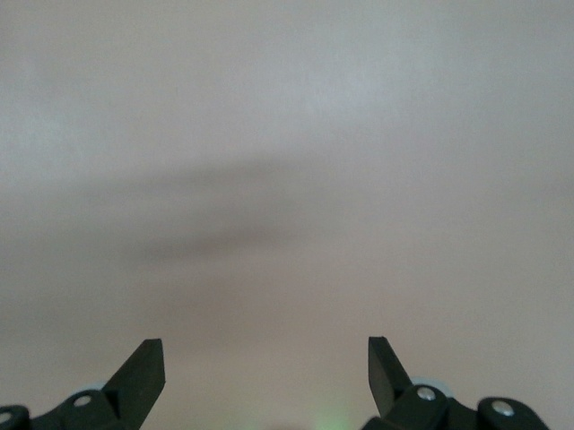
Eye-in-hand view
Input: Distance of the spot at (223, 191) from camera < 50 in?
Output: Yes.
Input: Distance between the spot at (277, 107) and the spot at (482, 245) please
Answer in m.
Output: 0.411 m.
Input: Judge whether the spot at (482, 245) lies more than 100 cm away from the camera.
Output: No.
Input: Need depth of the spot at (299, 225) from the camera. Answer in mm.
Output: 575 mm.
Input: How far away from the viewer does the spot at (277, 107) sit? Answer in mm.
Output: 525 mm.
